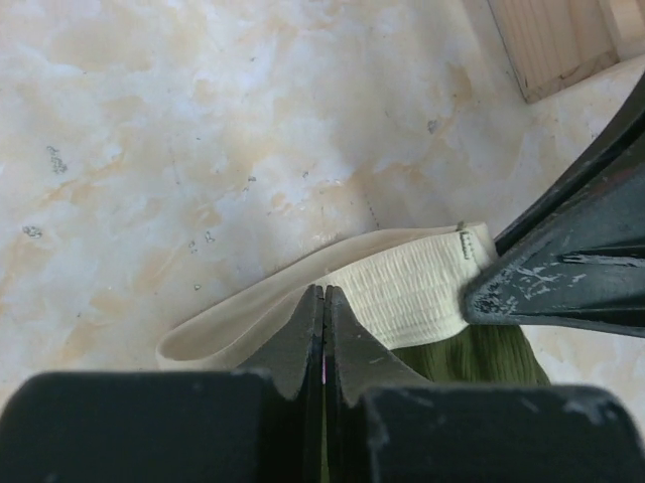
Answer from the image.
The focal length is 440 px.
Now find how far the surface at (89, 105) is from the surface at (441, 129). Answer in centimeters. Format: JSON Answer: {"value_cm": 14.8}
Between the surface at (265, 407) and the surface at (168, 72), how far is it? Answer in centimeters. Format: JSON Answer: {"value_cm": 16.0}
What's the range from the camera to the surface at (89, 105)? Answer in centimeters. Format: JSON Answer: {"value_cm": 15.5}
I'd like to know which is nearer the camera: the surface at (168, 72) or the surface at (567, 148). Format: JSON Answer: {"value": "surface at (168, 72)"}
